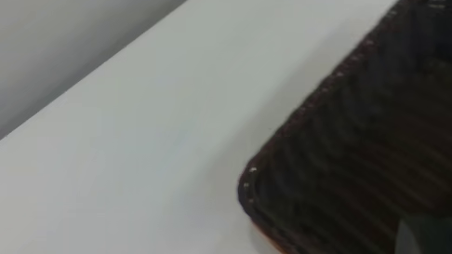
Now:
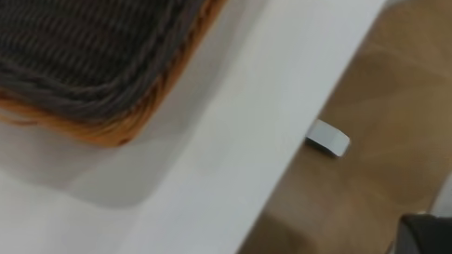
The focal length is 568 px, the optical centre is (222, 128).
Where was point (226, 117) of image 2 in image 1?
out of view
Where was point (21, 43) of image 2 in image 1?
[334, 215]
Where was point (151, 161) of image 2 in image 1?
out of view
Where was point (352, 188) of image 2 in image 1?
out of view
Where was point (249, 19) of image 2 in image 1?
out of view
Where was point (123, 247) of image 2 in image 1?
out of view
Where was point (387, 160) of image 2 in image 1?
out of view
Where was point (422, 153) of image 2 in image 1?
out of view
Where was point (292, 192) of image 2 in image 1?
out of view
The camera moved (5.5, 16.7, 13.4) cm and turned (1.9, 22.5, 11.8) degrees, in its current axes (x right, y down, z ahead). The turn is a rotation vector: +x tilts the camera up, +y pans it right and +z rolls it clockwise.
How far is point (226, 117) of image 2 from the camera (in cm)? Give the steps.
In image 1: out of view, so can't triangulate
Estimated depth ≈ 45.5 cm
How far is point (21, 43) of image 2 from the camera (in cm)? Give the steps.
In image 1: (334, 215)
Lens distortion: small
With the camera's turn undone = (334, 215) rotated by (-1.9, -22.5, -11.8) degrees = (127, 232)
Disparity in y = 232 - 43 = 189 px
Pixels from centre = 232 - 128 = 104 px
Depth = (focal length * move down - pixels from centre * move ahead) / disparity = (568 * 16.7 - 104 * 13.4) / 189 = (9485.6 - 1393.6) / 189 = 8092 / 189 = 42.8 cm
